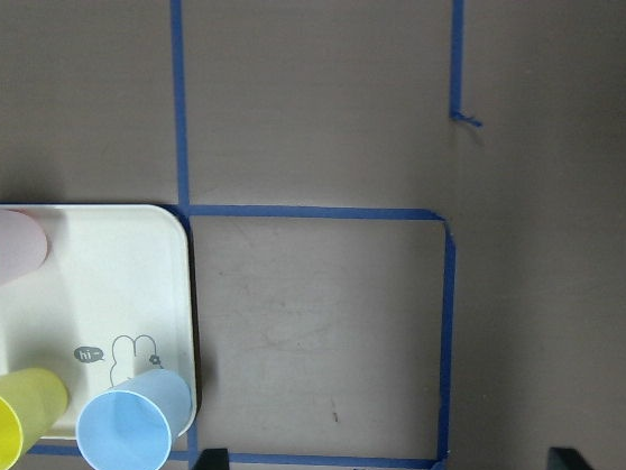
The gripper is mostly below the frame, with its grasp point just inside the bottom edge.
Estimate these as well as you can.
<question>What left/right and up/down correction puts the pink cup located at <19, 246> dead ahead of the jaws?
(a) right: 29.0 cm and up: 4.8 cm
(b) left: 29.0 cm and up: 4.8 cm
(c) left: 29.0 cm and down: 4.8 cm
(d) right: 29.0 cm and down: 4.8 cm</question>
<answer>(b) left: 29.0 cm and up: 4.8 cm</answer>
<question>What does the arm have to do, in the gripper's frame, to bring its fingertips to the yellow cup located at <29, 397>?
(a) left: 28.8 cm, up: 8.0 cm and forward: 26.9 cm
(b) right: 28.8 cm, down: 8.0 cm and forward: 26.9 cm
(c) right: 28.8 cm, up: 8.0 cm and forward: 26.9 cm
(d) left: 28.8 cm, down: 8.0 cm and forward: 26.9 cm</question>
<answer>(d) left: 28.8 cm, down: 8.0 cm and forward: 26.9 cm</answer>
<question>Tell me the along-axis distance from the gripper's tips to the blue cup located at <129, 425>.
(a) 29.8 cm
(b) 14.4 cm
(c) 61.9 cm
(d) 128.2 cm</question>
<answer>(a) 29.8 cm</answer>
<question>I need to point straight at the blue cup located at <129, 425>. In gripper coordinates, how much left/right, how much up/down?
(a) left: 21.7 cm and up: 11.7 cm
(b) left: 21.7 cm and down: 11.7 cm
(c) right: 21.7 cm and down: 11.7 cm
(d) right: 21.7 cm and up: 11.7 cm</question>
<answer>(b) left: 21.7 cm and down: 11.7 cm</answer>
